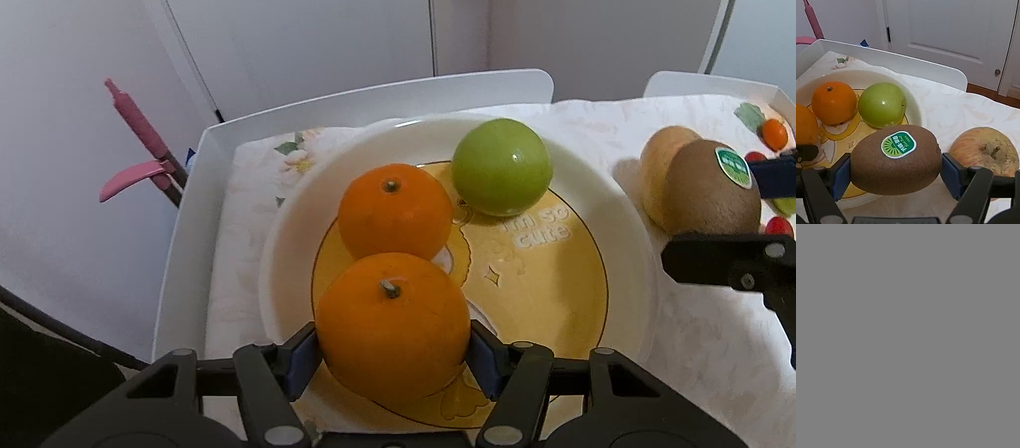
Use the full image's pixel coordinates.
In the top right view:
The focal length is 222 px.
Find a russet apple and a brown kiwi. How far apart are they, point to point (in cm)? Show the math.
Russet apple: at (984, 152), depth ≈ 17.3 cm
Brown kiwi: at (896, 164), depth ≈ 11.6 cm
Gap across the image ≈ 7.6 cm
Depth gap = 17.3 - 11.6 = 5.7 cm
Distance = √(gap across the image² + depth gap²) = √(7.6² + 5.7²) = 9.5 cm
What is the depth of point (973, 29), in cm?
110.4
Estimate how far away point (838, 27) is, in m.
1.071
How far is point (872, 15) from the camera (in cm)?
128.8
